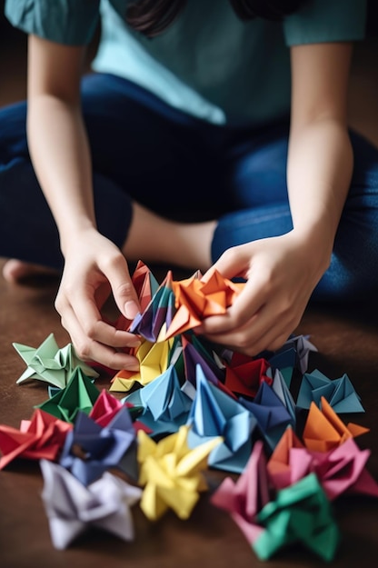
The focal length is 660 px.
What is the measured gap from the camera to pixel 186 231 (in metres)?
1.15

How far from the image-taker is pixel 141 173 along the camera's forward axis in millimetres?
1276

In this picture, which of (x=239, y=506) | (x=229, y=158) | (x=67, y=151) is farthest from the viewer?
(x=229, y=158)

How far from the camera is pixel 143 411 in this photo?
0.77 meters

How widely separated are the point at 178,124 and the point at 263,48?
8.4 inches

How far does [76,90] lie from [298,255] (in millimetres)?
548

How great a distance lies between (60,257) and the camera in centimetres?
114

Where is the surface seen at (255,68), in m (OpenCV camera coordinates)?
(0.12, -0.38, 1.16)

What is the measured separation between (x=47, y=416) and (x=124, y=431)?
10 cm

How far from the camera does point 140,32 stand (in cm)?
104

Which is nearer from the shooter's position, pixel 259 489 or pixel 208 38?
pixel 259 489

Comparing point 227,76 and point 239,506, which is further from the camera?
point 227,76

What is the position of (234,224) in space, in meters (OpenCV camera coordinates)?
(0.08, -0.10, 1.08)

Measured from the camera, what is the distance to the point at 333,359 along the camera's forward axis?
0.93m

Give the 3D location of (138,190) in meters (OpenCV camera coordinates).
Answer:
(-0.10, -0.19, 1.31)

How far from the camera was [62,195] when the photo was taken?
3.10 feet

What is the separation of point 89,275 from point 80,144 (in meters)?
0.32

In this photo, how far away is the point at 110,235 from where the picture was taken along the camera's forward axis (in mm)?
1138

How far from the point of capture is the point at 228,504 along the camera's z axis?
0.61m

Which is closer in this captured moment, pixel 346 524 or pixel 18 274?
pixel 346 524

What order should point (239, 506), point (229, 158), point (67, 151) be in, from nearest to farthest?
1. point (239, 506)
2. point (67, 151)
3. point (229, 158)

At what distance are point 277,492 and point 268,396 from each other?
0.42ft

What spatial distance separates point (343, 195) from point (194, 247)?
0.29 metres
